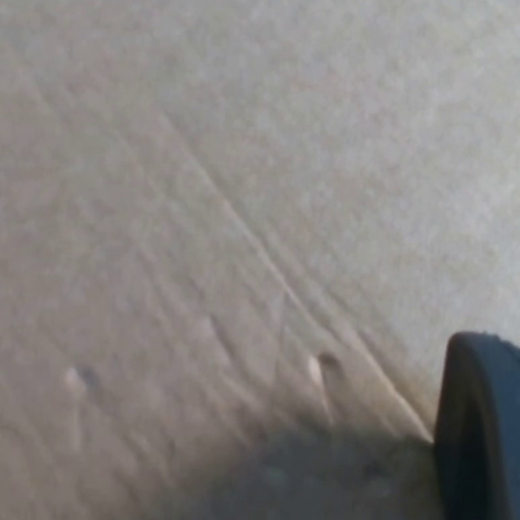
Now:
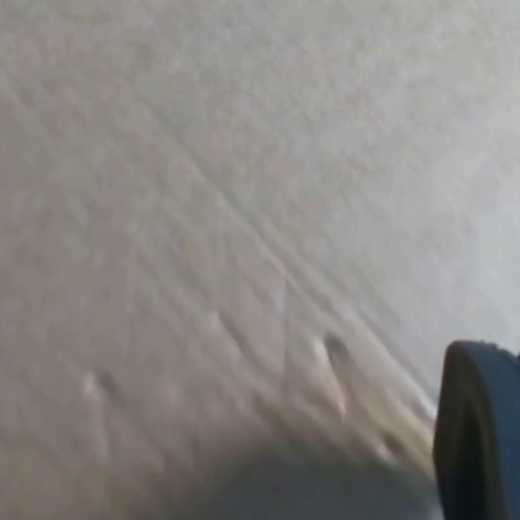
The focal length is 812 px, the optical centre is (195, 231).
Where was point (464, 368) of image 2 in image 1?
on the gripper
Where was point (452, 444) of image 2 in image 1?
on the gripper
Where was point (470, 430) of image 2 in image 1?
on the gripper
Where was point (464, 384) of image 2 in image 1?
on the gripper
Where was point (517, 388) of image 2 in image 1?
on the gripper
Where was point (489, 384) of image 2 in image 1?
on the gripper
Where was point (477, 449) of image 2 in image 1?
on the gripper
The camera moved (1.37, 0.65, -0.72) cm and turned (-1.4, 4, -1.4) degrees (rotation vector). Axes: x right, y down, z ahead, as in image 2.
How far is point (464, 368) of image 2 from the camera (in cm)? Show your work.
Match in image 1: it moves with the camera, so can't triangulate
Depth ≈ 10.7 cm
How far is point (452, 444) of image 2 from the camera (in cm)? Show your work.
Match in image 1: it moves with the camera, so can't triangulate
Depth ≈ 11.0 cm
